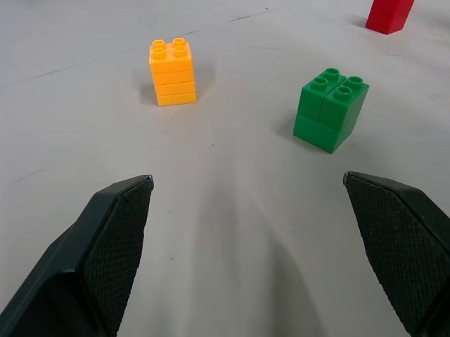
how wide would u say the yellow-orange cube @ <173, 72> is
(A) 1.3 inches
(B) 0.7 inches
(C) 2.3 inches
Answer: (A) 1.3 inches
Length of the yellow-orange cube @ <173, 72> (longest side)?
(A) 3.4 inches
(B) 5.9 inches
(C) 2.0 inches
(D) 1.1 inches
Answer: (C) 2.0 inches
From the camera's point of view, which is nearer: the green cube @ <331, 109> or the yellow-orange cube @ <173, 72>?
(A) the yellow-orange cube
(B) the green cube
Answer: (B) the green cube
